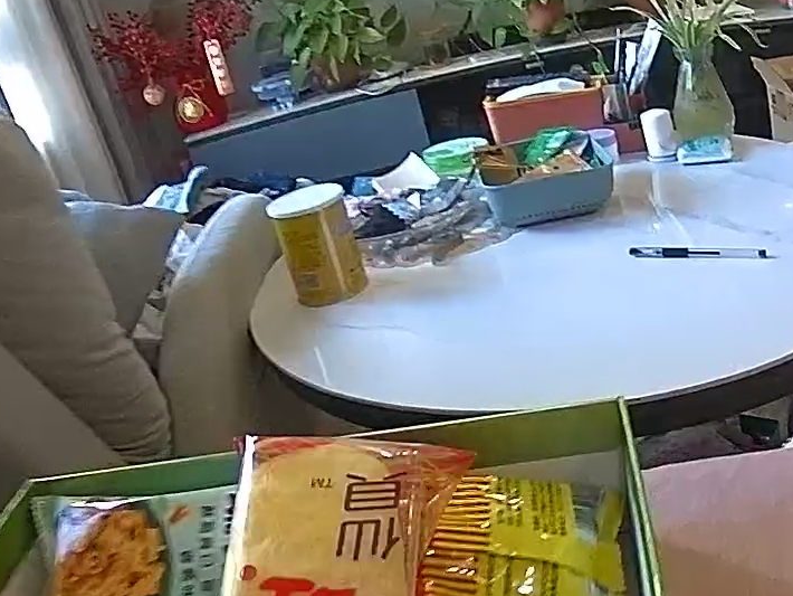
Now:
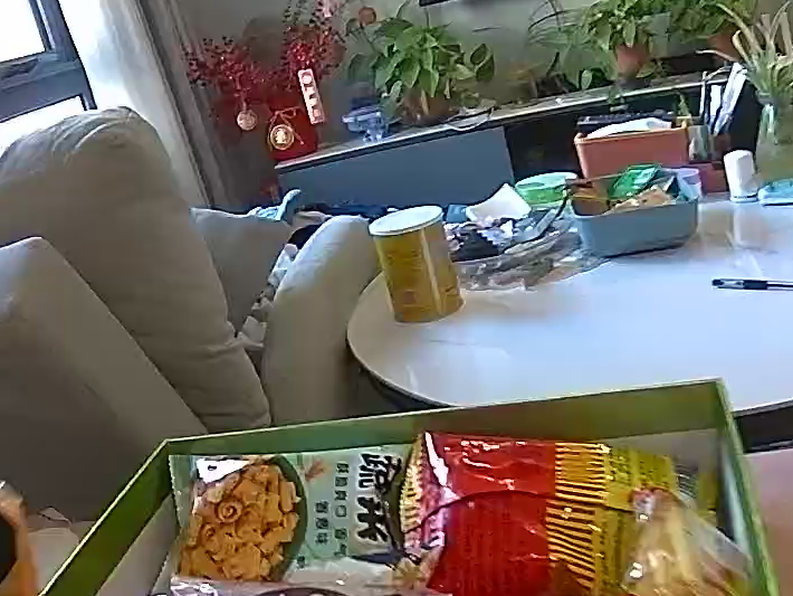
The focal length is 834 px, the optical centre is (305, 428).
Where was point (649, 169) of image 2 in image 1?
[562, 132]
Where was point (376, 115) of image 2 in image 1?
[286, 83]
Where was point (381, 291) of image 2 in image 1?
[283, 274]
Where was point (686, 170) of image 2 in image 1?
[600, 132]
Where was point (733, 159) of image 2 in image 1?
[650, 118]
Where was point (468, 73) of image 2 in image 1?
[378, 36]
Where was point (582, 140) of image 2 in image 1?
[492, 104]
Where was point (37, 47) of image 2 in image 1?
out of view
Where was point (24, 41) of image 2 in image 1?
out of view
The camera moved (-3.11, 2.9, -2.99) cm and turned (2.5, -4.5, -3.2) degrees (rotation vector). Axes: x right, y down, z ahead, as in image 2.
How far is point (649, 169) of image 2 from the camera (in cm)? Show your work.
In image 1: (562, 132)
Lens distortion: too large to triangulate
Depth by eye ≈ 99.0 cm
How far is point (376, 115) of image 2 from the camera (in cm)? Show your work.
In image 1: (286, 83)
Lens distortion: too large to triangulate
Depth by eye ≈ 224.2 cm
